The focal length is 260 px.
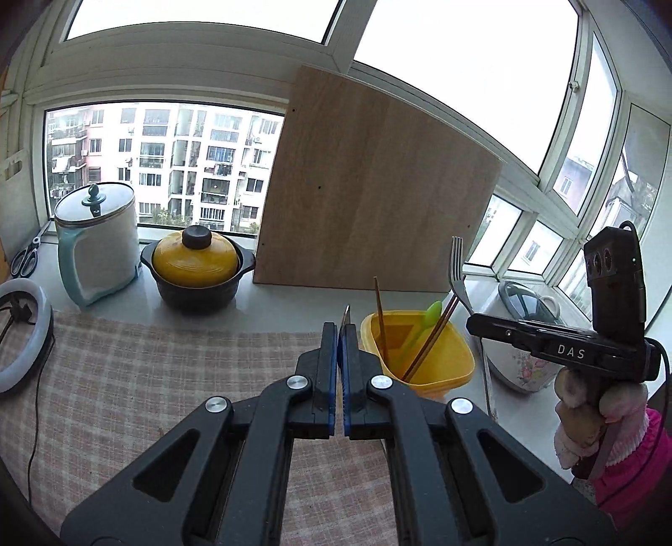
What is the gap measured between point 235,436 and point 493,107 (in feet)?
2.871

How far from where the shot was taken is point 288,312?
46.5 centimetres

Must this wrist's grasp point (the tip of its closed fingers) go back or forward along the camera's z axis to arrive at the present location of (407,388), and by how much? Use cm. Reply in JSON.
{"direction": "back", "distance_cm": 5.5}

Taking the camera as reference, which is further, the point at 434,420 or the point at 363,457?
the point at 363,457

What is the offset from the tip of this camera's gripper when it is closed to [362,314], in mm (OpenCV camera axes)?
(53, 66, 398)

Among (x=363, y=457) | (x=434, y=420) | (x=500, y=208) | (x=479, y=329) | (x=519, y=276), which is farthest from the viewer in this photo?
(x=519, y=276)

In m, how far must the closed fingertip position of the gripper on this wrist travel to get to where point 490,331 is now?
0.134

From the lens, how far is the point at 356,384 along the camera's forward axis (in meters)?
0.079

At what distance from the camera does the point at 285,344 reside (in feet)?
1.305

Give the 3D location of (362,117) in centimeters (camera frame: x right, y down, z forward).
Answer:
(4.5, -26.2, 40.5)

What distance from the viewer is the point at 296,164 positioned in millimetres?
413

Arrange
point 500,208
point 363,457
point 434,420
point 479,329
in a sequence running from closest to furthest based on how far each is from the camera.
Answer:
point 434,420, point 479,329, point 363,457, point 500,208

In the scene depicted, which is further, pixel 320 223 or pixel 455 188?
pixel 455 188

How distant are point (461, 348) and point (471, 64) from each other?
2.287ft

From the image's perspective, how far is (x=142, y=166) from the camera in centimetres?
40.8

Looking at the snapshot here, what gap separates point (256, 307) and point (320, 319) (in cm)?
12.0

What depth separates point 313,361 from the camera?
9.3cm

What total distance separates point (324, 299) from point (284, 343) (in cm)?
15.3

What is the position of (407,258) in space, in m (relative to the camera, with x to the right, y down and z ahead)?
(0.168, -0.016, 0.601)

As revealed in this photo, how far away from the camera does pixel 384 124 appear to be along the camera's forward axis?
42.2cm

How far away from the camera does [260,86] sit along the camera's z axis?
13.61 inches

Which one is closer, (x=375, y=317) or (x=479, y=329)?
(x=479, y=329)

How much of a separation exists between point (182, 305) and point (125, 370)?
0.144 m

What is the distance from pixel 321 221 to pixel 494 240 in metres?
0.789

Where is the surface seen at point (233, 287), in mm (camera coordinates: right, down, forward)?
(-165, 34, 391)

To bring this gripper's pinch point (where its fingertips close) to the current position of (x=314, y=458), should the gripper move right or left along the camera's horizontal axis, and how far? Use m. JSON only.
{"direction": "left", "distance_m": 0.028}

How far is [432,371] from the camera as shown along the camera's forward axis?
0.341 metres
